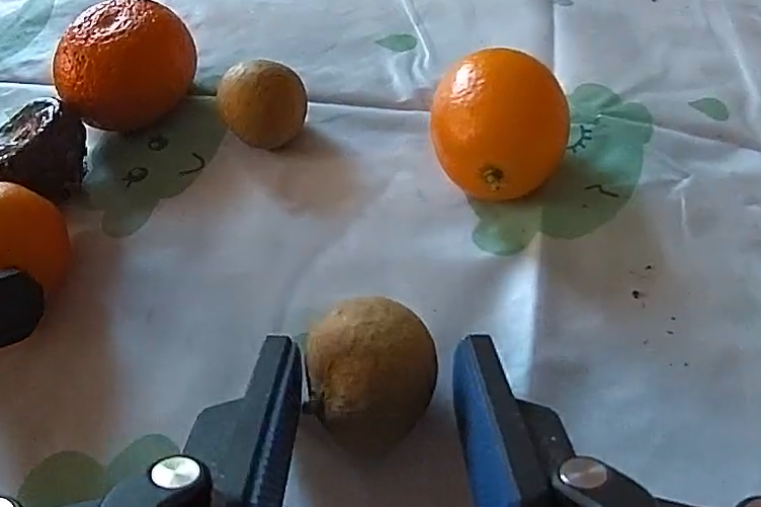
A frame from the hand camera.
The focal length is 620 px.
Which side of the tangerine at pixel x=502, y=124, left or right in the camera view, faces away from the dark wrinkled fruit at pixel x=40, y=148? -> right
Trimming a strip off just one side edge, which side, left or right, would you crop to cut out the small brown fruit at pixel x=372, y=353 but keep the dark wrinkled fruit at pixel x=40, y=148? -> right
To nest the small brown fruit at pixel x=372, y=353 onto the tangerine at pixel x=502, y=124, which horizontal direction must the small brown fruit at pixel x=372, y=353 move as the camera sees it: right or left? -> right
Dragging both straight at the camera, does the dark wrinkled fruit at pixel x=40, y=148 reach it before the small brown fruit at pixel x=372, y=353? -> no
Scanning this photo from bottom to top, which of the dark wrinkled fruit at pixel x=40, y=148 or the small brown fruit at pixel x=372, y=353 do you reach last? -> the dark wrinkled fruit
